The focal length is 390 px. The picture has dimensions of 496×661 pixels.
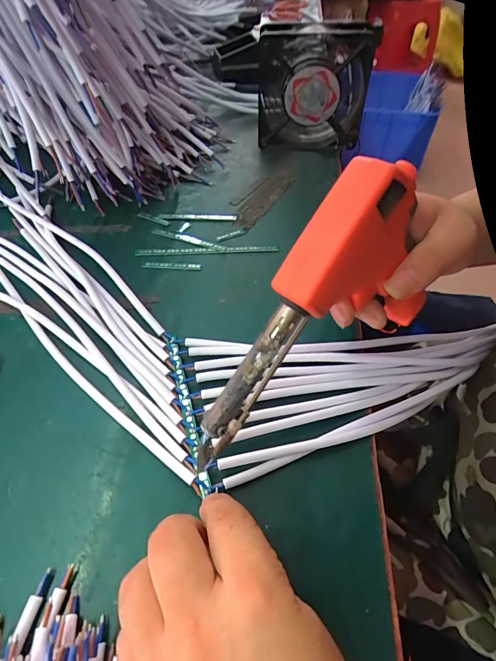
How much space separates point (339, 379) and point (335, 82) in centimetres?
34.0

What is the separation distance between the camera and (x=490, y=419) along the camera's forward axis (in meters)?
0.310

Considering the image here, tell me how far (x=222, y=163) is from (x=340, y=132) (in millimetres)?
150

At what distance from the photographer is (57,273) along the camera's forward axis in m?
0.350

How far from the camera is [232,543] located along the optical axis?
0.166 meters

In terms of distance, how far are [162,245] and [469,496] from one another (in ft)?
1.121

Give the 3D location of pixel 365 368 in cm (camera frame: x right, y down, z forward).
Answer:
(8.6, 2.8, 28.6)

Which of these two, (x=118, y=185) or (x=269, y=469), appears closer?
(x=269, y=469)

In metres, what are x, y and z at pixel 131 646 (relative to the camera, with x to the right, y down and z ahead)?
(-0.046, 0.126, 0.156)

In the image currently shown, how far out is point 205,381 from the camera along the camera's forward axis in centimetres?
28.0

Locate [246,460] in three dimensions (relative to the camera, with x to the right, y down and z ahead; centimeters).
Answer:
(-0.1, 8.0, 24.1)

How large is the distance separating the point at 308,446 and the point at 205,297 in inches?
6.13

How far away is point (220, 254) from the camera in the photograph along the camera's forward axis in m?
0.372

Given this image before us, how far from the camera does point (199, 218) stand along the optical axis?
0.406 m

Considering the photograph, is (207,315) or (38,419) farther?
(207,315)

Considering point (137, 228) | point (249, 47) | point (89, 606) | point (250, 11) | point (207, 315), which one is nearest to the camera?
point (89, 606)

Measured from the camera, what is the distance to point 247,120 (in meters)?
0.554

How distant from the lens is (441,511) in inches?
13.86

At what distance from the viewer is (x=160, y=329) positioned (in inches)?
12.21

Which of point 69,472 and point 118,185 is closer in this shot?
point 69,472

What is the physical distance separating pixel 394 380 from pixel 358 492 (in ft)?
0.291

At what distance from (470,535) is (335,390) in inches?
6.59

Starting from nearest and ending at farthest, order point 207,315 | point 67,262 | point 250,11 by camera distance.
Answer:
point 207,315 < point 67,262 < point 250,11
